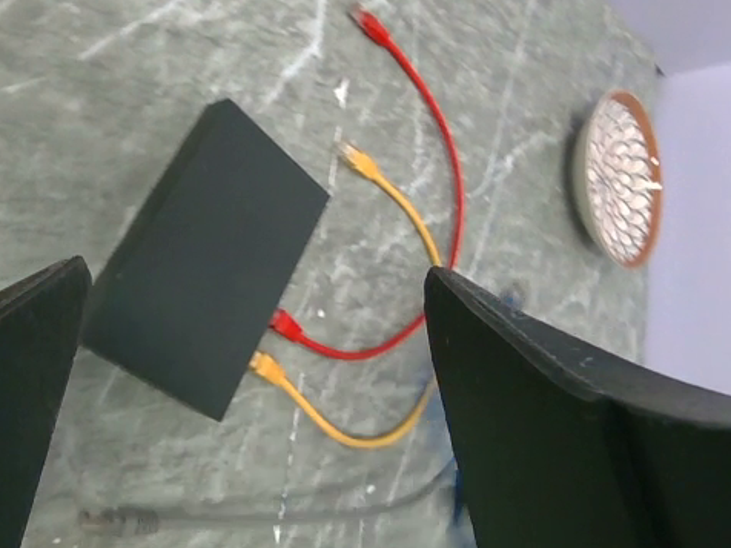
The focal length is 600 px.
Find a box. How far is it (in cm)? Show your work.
Pixel: (206, 254)
Edges: (143, 379), (266, 133)
Apparent size = sqrt((266 - 143)^2 + (379 - 133)^2) = 275 px
True size: about 15.8 cm
Distance from the camera = focal length * true size / apparent size = 600 * 15.8 / 275 = 34.5 cm
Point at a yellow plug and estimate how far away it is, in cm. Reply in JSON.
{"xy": [266, 366], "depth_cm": 36.7}
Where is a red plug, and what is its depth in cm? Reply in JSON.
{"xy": [283, 323], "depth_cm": 37.9}
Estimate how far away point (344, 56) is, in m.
0.451
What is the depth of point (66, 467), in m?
0.307
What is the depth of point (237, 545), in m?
0.370
